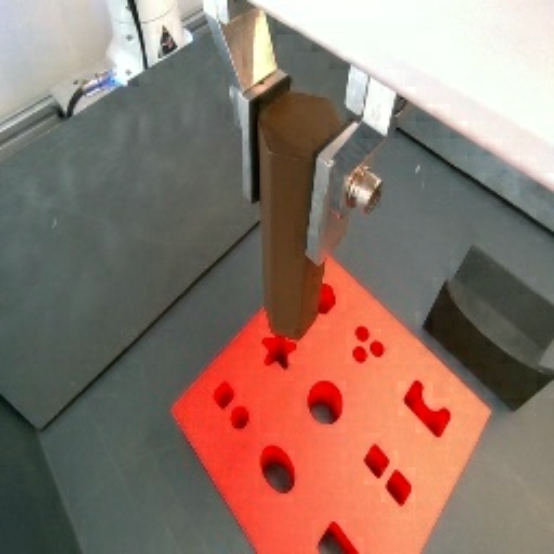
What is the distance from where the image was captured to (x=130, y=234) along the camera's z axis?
1.382 ft

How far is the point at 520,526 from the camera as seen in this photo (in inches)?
13.03

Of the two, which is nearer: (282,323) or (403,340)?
(282,323)

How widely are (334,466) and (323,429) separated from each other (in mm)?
27

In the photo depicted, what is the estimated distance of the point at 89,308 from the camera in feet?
1.313

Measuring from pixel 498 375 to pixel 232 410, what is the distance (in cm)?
29.4

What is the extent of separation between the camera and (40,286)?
0.372 meters

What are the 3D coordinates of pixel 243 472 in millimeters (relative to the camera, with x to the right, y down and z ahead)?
(-25, 136, 317)

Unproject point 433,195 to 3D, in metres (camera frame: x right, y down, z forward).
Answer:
(0.258, -0.099, 0.532)

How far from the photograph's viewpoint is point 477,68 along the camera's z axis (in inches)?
2.51

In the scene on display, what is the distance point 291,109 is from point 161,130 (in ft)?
1.142

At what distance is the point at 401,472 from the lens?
1.021ft

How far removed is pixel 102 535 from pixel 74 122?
0.339 meters

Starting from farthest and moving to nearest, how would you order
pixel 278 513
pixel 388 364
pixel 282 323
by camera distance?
1. pixel 388 364
2. pixel 278 513
3. pixel 282 323

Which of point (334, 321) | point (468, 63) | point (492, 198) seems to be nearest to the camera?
point (468, 63)

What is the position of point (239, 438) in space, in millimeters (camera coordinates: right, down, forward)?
(-31, 117, 331)

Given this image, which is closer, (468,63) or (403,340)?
(468,63)

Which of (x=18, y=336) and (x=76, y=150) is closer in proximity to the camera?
(x=18, y=336)

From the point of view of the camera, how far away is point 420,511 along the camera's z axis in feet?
0.972

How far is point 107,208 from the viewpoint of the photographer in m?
0.405

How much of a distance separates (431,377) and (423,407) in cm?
2.6

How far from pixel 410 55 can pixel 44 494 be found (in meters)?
0.423

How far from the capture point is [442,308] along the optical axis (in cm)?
39.3
